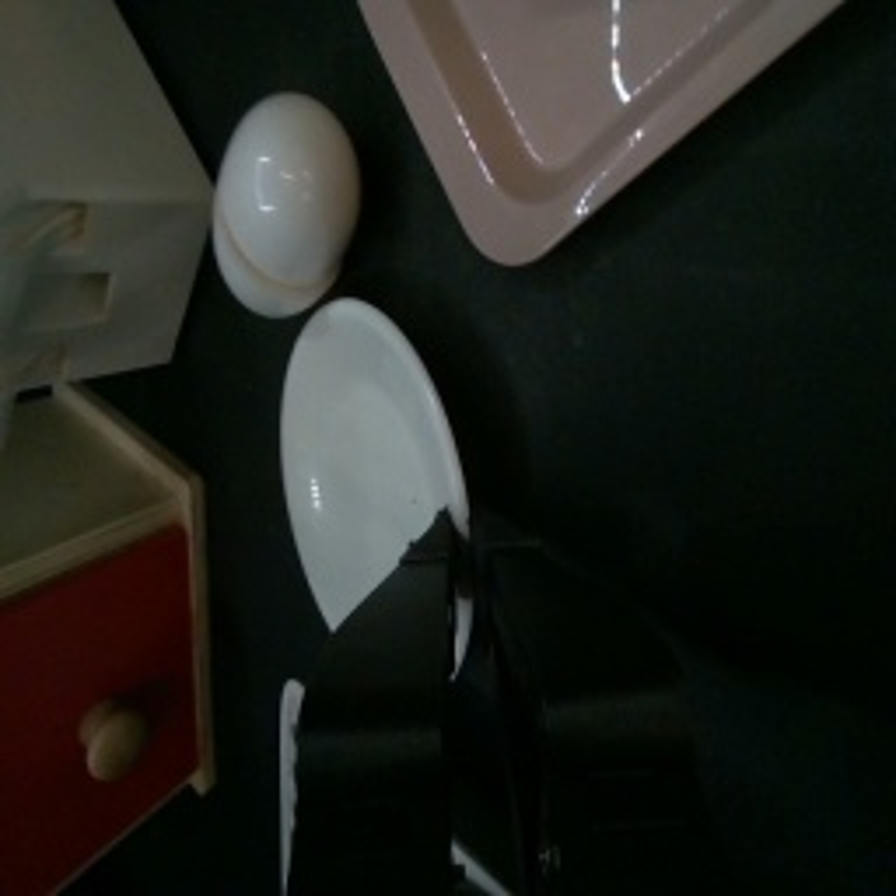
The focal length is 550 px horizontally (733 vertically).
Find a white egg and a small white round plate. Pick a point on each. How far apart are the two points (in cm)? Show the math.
White egg: at (288, 197), depth: about 14.0 cm
Small white round plate: at (369, 449), depth: about 17.1 cm
Gap in the image plane: about 5.1 cm
Depth gap = 17.1 - 14.0 = 3.1 cm
Straight-line distance = sqrt(gap in the image plane^2 + depth gap^2) = sqrt(5.1^2 + 3.1^2) = 6.0 cm
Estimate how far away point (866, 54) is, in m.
0.093
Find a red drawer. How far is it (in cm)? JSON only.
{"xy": [120, 628], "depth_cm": 23.5}
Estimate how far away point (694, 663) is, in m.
0.131
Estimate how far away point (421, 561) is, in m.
0.113
